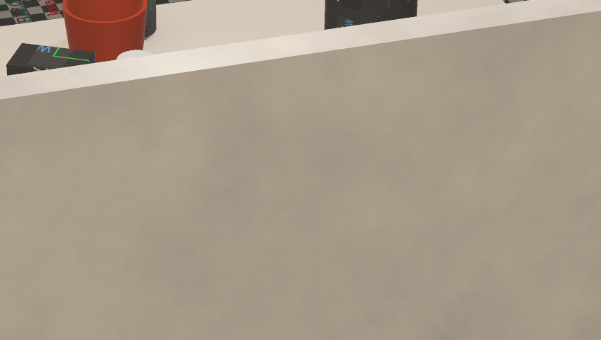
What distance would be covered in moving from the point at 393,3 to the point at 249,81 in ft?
2.480

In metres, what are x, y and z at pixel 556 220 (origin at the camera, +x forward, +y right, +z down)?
(1.028, 0.127, 0.025)

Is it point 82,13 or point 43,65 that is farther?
point 82,13

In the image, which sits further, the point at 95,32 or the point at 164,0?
the point at 164,0

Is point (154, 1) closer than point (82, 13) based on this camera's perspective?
No

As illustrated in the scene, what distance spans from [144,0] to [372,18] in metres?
0.196

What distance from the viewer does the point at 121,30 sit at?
66.88 inches

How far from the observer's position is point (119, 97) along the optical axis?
2.980 ft

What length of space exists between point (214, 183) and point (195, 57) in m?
0.061

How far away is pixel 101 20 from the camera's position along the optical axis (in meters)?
1.760

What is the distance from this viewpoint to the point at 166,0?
3833 millimetres

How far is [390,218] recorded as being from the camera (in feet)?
3.256

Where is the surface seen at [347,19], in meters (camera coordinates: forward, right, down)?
(1.680, 0.038, -0.122)

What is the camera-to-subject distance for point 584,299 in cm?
106.1

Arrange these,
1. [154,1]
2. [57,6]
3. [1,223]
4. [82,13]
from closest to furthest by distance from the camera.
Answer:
1. [1,223]
2. [82,13]
3. [154,1]
4. [57,6]

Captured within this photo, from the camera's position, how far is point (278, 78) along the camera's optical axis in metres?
0.931

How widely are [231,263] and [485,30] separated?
0.161m

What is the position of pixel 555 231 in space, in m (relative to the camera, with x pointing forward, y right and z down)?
(1.031, 0.127, 0.030)

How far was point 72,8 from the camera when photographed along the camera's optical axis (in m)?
1.736

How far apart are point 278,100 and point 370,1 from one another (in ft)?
2.423

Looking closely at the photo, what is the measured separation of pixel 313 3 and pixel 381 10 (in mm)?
293

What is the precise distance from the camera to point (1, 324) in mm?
948

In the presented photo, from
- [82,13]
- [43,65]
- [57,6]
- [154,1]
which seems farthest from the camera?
[57,6]
